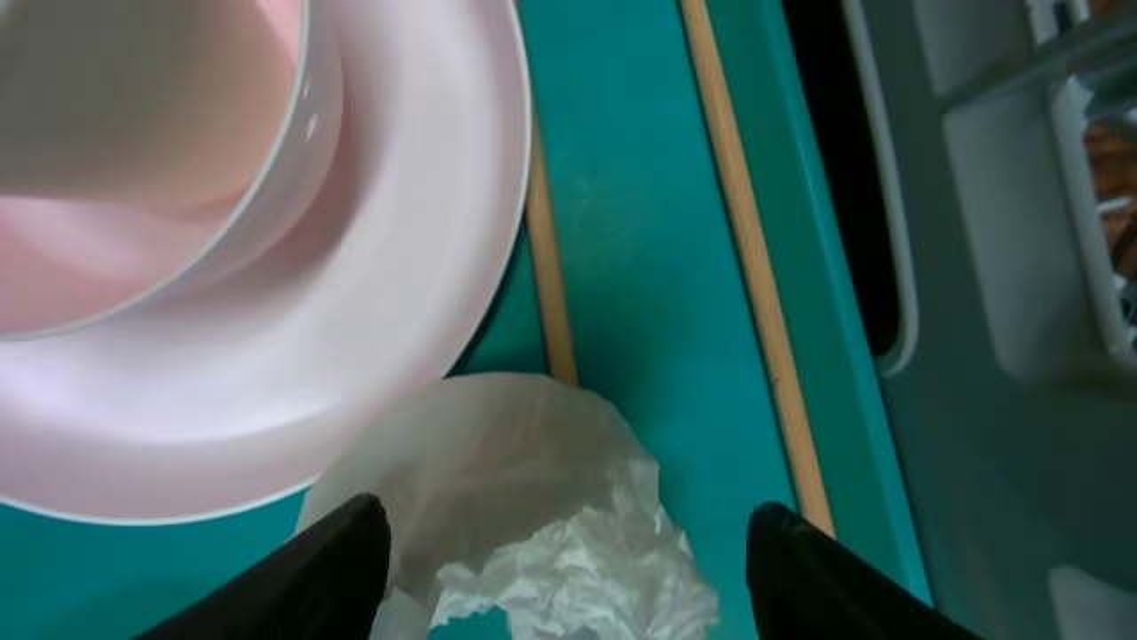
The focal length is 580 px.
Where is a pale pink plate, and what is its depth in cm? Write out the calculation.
Location: (183, 409)
Edges: (73, 518), (521, 42)
Span in pixels = √((521 − 73)² + (518 − 42)²) = 654 px
Physical span ≈ 15.4 cm
Distance = focal length × physical span ÷ span in pixels = 580 × 15.4 ÷ 654 = 13.7 cm
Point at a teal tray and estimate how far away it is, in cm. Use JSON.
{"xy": [96, 580], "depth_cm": 15.8}
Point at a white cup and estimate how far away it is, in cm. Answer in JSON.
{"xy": [148, 80], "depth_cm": 8.8}
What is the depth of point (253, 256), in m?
0.138
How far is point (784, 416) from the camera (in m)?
0.153
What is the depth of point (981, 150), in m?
0.100
